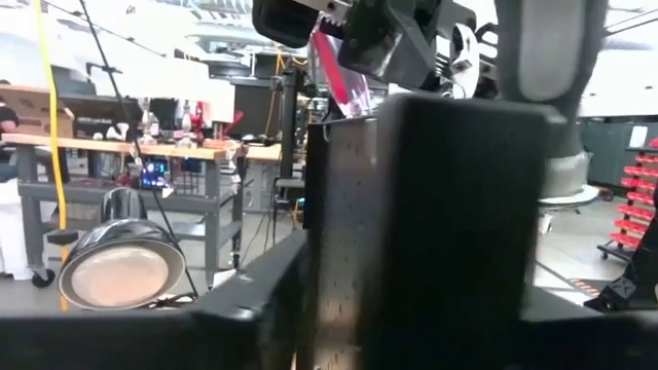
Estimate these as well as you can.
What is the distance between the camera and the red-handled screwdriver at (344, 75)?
It's roughly 22.1 cm from the lens.
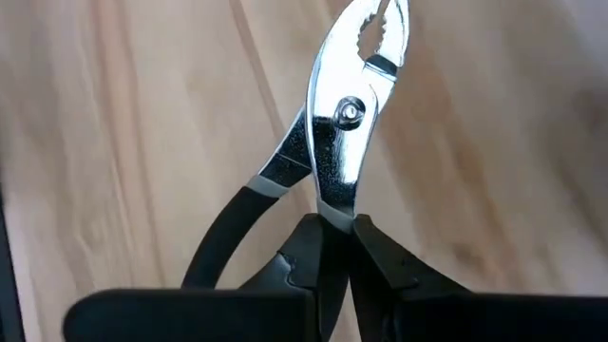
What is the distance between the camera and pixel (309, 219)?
It's roughly 9.6 cm from the lens.
